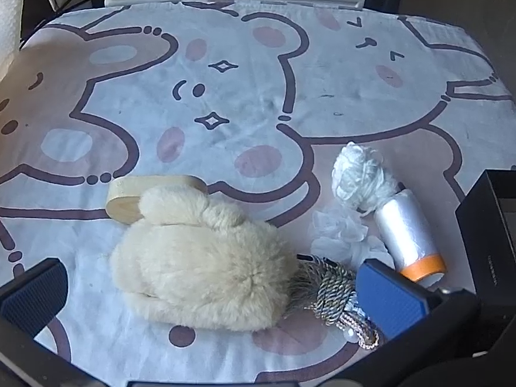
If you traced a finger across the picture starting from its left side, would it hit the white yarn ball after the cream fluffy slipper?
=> yes
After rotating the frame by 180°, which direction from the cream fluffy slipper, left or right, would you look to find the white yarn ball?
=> left
